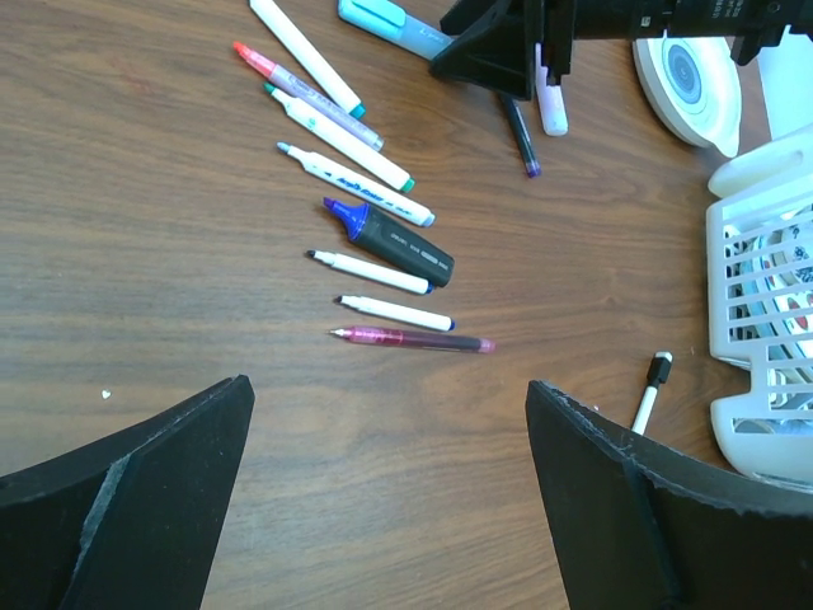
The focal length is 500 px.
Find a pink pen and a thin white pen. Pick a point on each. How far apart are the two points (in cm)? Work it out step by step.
Pink pen: at (272, 70), depth ≈ 29.8 cm
Thin white pen: at (369, 305), depth ≈ 31.1 cm
Gap across the image ≈ 15.4 cm
Depth gap = 31.1 − 29.8 = 1.3 cm
Straight-line distance = √(gap across the image² + depth gap²) = √(15.4² + 1.3²) = 15.5 cm
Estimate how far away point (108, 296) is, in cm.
24.2
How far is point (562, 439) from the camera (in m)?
0.12
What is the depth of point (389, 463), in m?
0.31
